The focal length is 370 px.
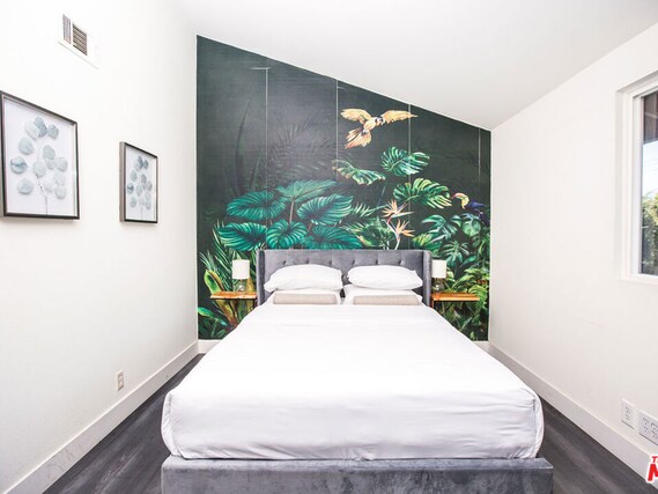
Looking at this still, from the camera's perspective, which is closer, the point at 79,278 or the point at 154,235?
the point at 79,278

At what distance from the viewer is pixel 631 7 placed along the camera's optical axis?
1737 mm

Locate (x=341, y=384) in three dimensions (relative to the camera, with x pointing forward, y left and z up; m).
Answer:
(1.53, -0.05, -0.57)

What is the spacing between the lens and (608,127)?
2.13m

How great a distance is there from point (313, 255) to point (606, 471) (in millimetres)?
2573

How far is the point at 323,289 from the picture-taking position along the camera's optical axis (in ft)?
10.6

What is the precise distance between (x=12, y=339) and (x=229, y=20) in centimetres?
289

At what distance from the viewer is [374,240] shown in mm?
3680

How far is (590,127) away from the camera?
2.28 metres

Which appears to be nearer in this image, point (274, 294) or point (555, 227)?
point (555, 227)

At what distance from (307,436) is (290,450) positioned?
3.4 inches

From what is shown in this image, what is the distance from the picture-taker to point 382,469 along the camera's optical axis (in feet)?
4.72

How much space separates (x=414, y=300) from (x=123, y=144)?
95.1 inches

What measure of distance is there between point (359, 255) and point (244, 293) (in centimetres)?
116

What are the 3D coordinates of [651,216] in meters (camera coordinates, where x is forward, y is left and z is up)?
(1.97, -1.73, 0.16)

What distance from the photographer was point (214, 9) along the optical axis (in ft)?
10.2

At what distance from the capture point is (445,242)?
12.1ft

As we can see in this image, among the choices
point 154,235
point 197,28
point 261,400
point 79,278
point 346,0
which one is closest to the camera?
point 261,400

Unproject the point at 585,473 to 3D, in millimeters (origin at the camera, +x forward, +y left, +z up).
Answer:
(1848, -1292, -1141)

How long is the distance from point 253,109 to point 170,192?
3.91ft

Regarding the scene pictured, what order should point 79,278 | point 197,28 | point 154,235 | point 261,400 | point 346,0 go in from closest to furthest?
point 261,400
point 79,278
point 346,0
point 154,235
point 197,28

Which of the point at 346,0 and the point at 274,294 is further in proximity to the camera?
the point at 274,294

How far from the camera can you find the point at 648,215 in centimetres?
199
